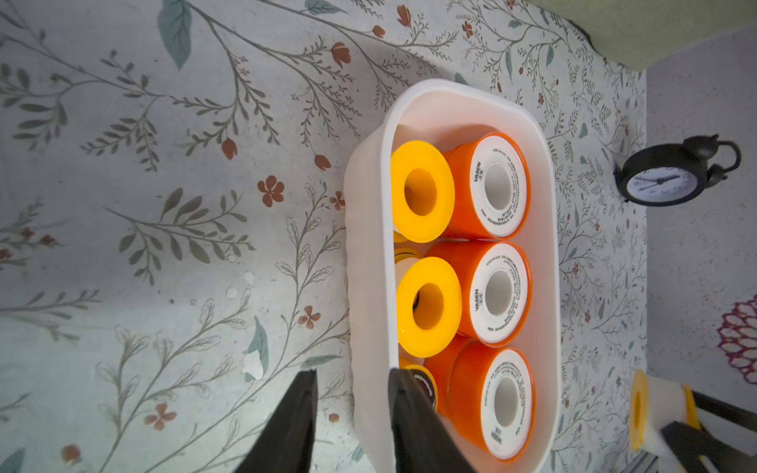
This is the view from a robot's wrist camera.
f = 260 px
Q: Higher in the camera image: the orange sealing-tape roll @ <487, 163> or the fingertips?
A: The orange sealing-tape roll @ <487, 163>
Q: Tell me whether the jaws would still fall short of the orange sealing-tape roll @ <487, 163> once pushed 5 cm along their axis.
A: Yes
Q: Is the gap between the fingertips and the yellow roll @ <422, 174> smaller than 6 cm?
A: No
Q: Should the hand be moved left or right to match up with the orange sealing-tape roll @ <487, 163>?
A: Right
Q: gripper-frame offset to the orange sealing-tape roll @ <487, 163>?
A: Right: 8.8 cm; up: 4.6 cm; forward: 12.3 cm
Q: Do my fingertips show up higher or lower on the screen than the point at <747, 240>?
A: Lower
